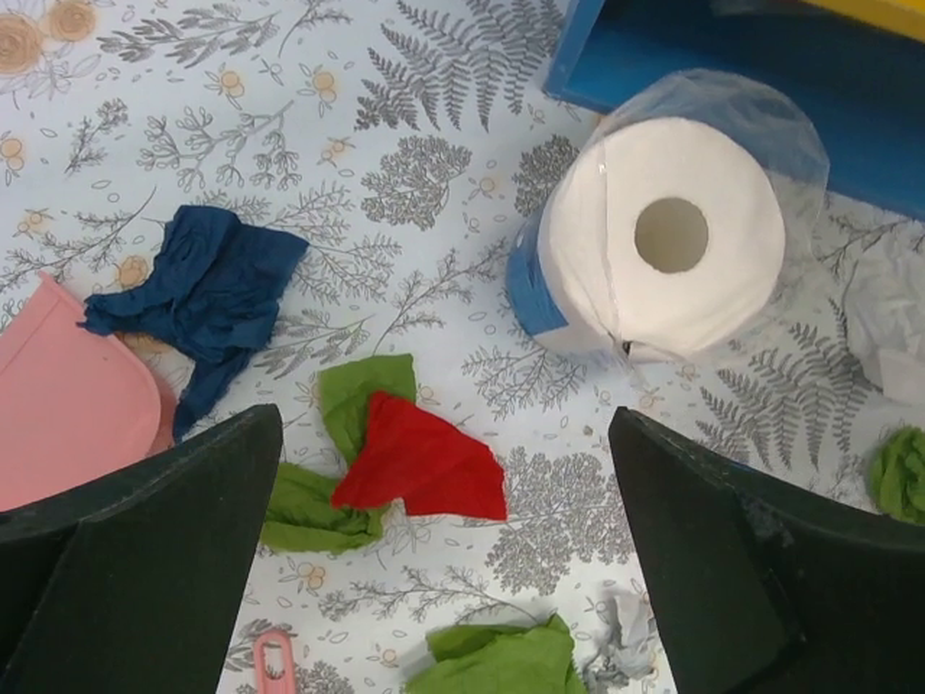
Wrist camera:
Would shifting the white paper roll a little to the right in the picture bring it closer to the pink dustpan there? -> no
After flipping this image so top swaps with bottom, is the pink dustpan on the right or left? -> left
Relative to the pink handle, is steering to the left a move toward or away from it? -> toward
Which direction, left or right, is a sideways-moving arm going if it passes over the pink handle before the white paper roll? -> right
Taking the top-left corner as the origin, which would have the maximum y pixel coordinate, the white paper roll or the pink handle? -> the pink handle
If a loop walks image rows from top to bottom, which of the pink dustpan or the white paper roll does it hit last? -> the pink dustpan
